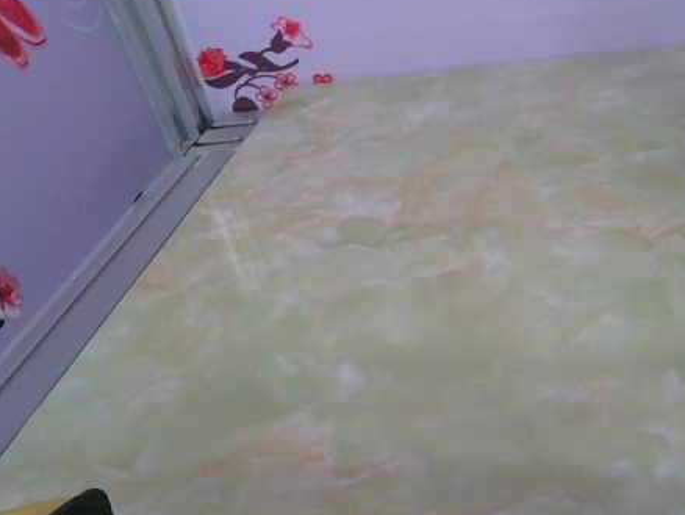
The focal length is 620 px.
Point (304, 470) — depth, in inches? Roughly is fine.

8 in

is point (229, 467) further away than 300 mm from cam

no

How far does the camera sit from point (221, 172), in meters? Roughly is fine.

0.41 m

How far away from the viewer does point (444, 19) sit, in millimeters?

452 mm

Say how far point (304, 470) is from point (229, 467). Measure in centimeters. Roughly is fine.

3 cm

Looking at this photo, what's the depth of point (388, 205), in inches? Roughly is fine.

13 in

